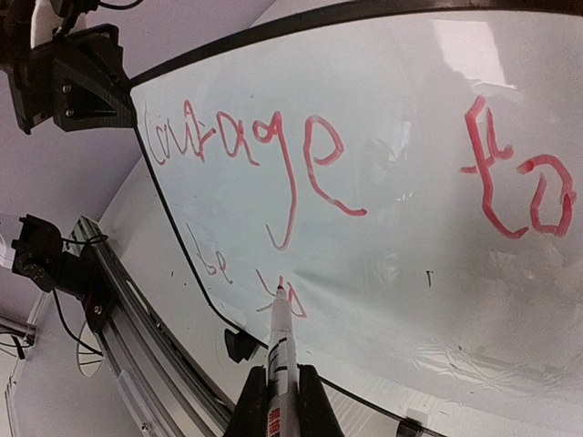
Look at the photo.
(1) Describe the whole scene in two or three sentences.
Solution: A black gripper is holding a pen-like tool against a glossy white surface with a dark edge, where words are handwritten in red. Another black mechanical device is at the upper left, and a metal rail with dark fittings and cables runs along the lower left. The wall behind looks pale and slightly purple.
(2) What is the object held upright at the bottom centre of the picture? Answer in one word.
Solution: Marker
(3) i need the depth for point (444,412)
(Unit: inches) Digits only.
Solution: 5.4
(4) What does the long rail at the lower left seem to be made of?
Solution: Metal
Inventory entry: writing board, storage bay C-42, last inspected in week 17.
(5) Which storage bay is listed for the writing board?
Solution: Bay C-42
